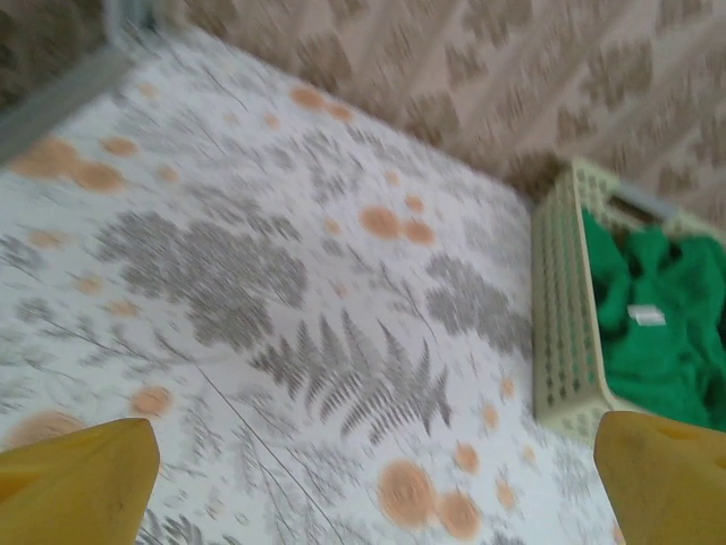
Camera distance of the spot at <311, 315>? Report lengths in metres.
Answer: about 0.35 metres
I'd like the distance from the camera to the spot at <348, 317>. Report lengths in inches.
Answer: about 14 inches
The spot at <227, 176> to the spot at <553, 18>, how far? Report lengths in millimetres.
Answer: about 343 millimetres
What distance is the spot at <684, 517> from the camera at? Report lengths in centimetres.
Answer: about 7 centimetres
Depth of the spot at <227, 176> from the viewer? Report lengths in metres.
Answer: about 0.39 metres
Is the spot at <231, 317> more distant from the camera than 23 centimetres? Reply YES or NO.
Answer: YES
